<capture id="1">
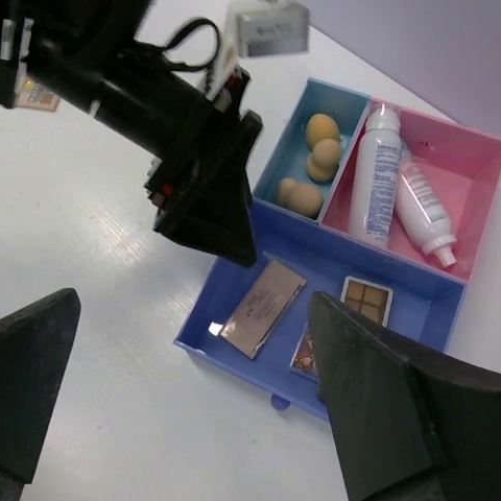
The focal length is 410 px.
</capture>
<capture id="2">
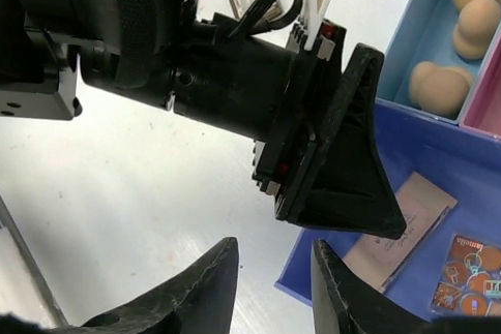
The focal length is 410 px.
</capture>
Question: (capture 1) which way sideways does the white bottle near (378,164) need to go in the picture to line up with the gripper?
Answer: left

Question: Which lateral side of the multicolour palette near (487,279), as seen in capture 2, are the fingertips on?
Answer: left

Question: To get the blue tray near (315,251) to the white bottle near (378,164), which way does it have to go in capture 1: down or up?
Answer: up

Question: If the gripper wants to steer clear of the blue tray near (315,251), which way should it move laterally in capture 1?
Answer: left

